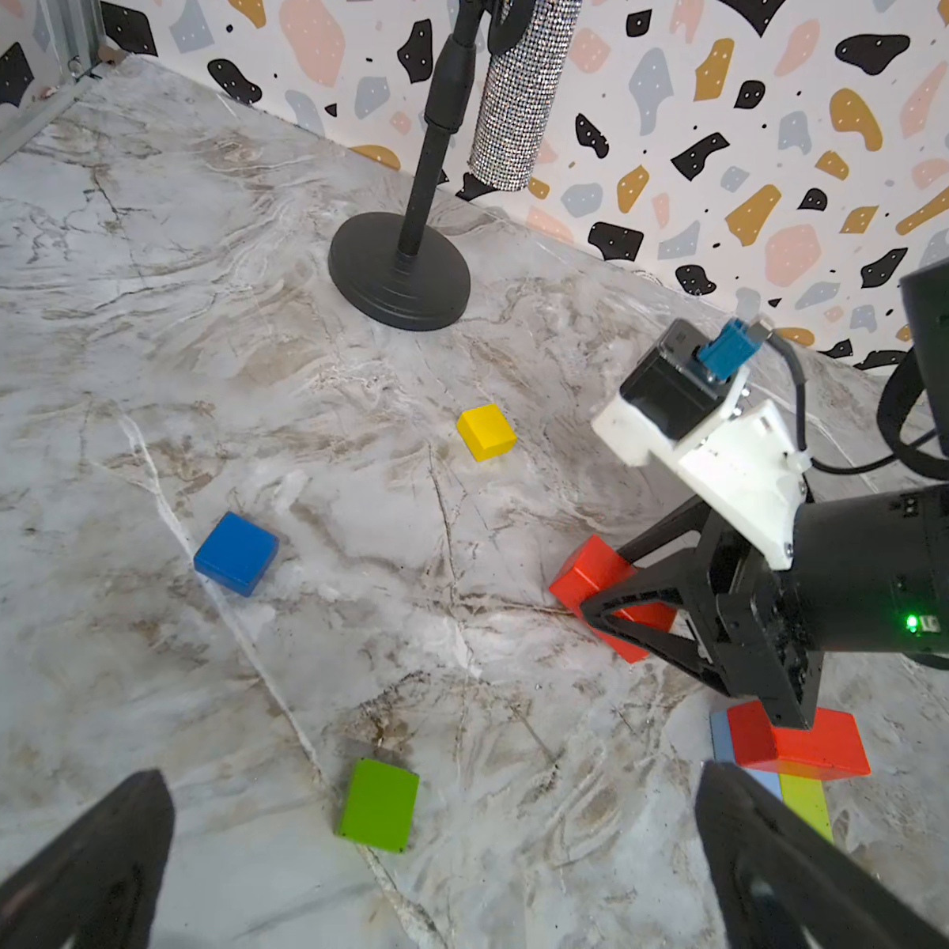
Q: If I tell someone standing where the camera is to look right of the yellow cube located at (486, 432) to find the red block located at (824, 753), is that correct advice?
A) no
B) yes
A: B) yes
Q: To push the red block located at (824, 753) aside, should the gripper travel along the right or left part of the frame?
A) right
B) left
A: A) right
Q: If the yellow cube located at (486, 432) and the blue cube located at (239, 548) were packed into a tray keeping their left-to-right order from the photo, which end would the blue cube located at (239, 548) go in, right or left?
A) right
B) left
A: B) left
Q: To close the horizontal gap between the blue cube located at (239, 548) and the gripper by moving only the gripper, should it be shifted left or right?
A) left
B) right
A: A) left
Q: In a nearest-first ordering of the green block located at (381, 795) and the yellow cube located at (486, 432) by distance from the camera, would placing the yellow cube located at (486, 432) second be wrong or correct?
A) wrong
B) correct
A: B) correct
